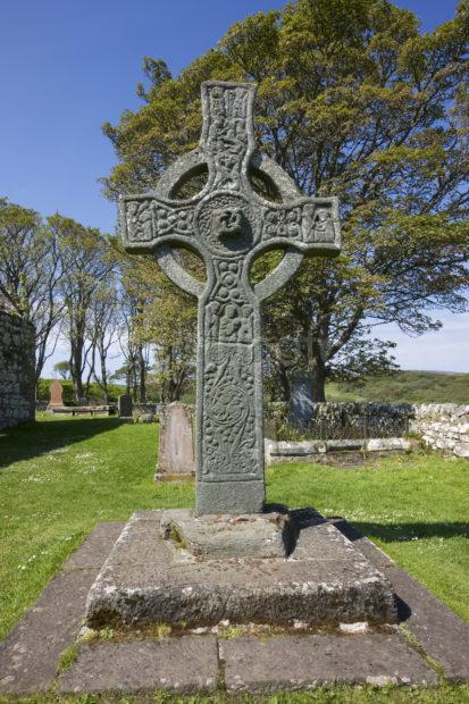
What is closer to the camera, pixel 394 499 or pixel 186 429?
pixel 394 499

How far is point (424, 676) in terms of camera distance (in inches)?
84.3

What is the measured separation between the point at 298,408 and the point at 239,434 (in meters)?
10.2

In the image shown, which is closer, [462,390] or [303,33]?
[303,33]

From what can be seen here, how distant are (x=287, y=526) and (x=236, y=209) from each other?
218 cm

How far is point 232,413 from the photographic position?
128 inches

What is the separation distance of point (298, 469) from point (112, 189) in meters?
12.4

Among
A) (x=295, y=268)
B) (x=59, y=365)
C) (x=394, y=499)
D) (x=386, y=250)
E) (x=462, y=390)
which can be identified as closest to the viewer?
(x=295, y=268)

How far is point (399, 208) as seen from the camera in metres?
13.1

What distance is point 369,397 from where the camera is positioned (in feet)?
90.9

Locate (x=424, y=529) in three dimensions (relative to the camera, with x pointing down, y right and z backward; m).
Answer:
(1.92, 2.04, -5.13)

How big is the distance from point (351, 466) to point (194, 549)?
7.67m

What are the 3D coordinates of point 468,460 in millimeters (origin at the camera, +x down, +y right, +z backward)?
(2198, 4741, -9641)

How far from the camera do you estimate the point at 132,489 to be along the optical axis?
769 cm

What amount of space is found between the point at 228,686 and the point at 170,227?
8.94ft

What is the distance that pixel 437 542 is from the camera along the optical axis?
460cm

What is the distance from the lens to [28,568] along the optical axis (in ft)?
12.5

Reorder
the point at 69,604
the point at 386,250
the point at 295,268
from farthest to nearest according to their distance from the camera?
1. the point at 386,250
2. the point at 295,268
3. the point at 69,604

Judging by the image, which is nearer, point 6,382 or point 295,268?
point 295,268

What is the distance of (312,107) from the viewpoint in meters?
13.6

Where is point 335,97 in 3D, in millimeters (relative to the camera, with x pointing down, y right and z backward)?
(-7390, 2930, -13789)

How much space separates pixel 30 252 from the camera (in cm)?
2812

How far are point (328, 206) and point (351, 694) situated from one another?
300 centimetres
